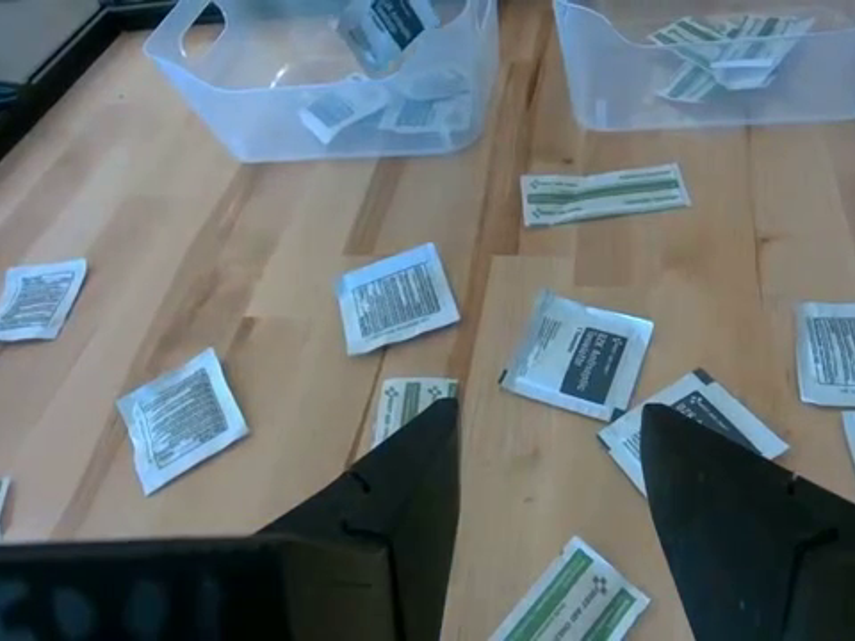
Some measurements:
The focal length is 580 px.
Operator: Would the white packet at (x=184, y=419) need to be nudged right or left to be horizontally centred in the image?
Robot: right
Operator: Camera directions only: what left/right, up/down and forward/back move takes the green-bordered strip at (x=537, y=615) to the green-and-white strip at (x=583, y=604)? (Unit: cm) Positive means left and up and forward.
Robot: [-1.6, 0.4, 0.0]
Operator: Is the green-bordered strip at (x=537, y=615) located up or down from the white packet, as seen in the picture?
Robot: down
